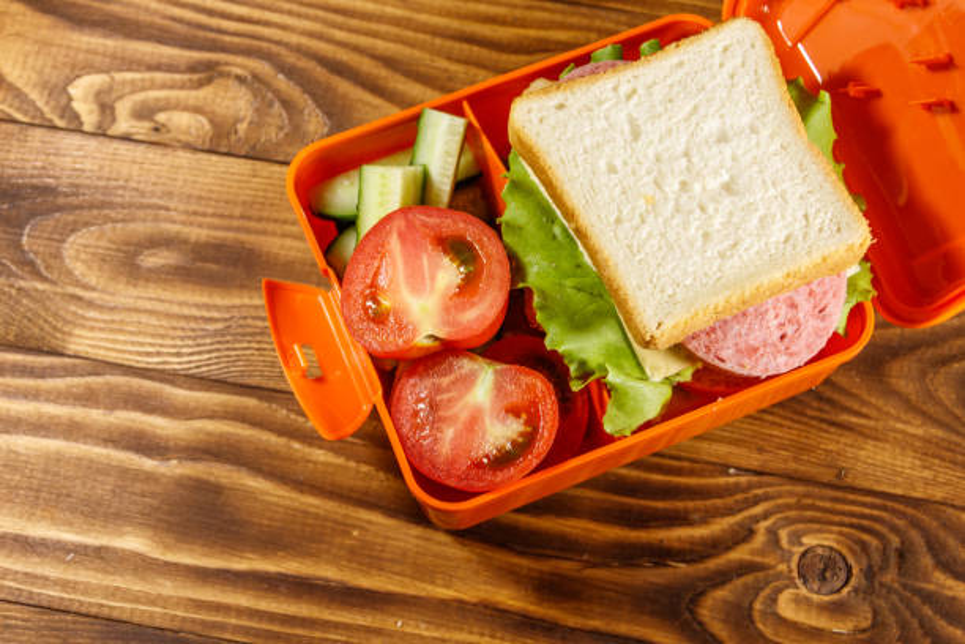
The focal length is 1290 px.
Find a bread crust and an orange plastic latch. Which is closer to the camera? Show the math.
Bread crust: pixel (726, 300), depth ~ 46.5 cm
Orange plastic latch: pixel (320, 355), depth ~ 52.8 cm
Compare the depths: 46.5 < 52.8
Closer: bread crust
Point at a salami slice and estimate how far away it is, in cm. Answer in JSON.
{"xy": [774, 330], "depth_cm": 48.3}
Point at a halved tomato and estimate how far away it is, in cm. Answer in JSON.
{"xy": [426, 283], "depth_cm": 48.1}
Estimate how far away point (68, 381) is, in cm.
55.9
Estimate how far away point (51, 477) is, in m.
0.554
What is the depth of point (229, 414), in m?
0.556
